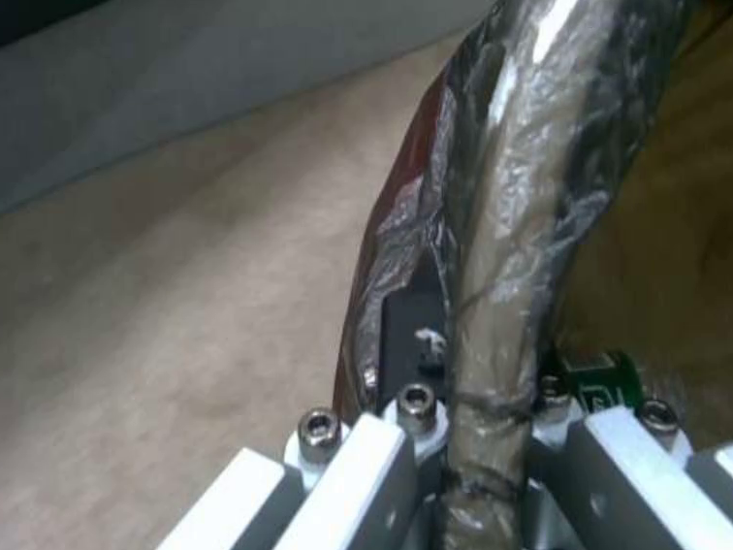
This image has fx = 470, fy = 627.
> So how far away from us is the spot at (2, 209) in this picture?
48.7 cm.
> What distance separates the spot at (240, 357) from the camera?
42.5 cm.
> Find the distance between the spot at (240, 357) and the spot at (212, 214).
14.0 cm.
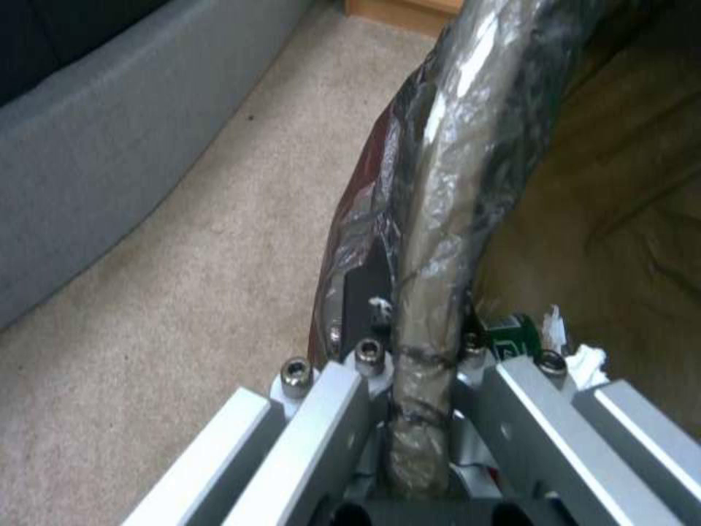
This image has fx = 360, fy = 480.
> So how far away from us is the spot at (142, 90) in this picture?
45.4 cm.
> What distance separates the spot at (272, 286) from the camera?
47.4 cm.
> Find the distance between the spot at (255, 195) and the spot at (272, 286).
14.2 cm.
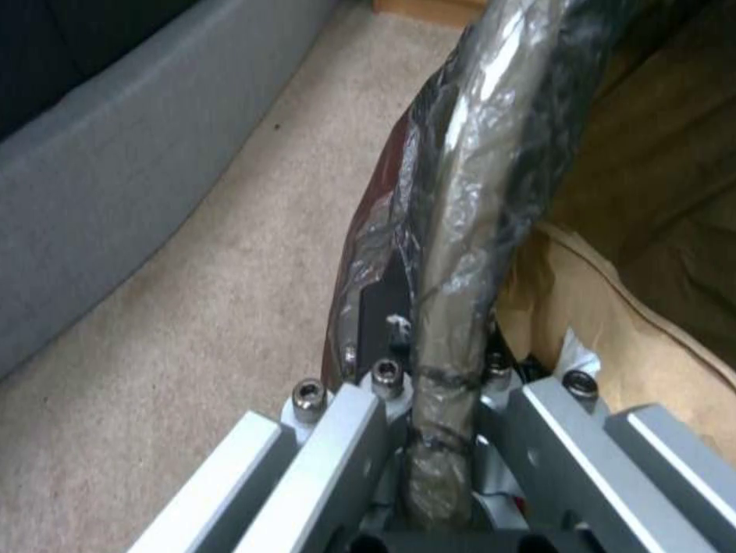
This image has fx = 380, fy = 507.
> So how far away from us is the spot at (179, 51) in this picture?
46.1 cm.
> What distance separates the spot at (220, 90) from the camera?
54.4 cm.
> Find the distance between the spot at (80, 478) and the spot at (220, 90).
40.1 cm.
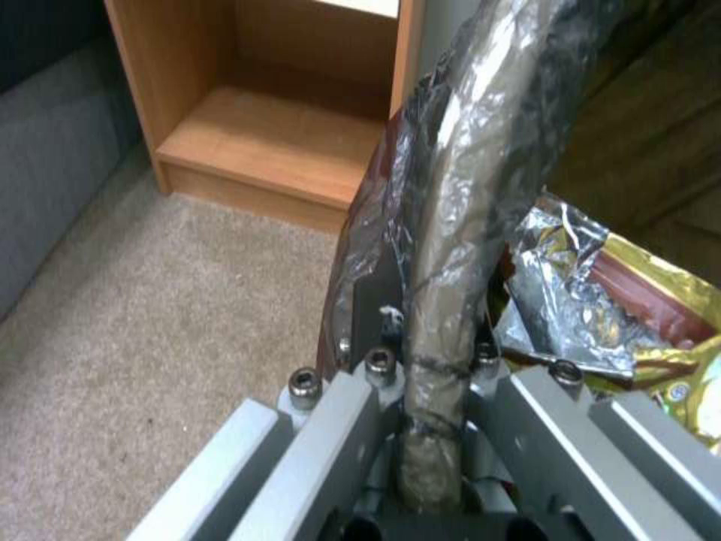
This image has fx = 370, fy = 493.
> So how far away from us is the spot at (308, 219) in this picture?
57.7 cm.
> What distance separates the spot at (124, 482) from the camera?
35.5 cm.
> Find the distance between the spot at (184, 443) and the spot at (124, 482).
5.8 cm.
